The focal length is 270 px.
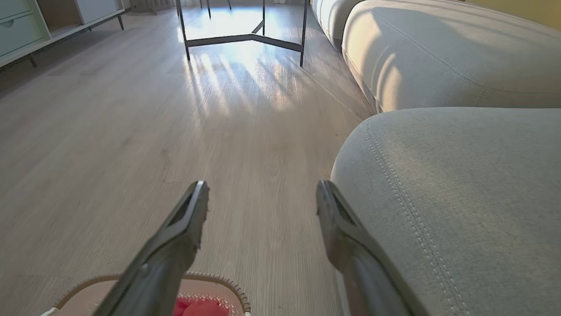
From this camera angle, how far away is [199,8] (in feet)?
9.888

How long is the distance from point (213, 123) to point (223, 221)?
48.6 centimetres

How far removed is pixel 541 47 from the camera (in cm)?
57.4

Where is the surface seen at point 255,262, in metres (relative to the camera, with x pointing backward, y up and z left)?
(-0.591, -0.222, 0.054)

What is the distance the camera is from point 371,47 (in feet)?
3.421

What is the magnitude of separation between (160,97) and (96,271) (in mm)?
862

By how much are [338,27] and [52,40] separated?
173.4 cm

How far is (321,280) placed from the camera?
0.563 meters

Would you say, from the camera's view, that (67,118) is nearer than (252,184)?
No

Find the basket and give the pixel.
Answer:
[221, 283]

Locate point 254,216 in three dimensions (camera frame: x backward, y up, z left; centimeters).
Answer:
(-68.6, -14.6, 6.6)

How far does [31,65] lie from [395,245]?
2.335m

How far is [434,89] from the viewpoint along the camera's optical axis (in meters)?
0.631

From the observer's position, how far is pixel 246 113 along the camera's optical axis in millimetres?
1104

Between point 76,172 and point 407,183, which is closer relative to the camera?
point 407,183

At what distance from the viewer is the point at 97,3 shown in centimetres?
186.6

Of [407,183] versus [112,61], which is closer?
[407,183]

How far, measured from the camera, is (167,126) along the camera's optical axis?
3.356 feet
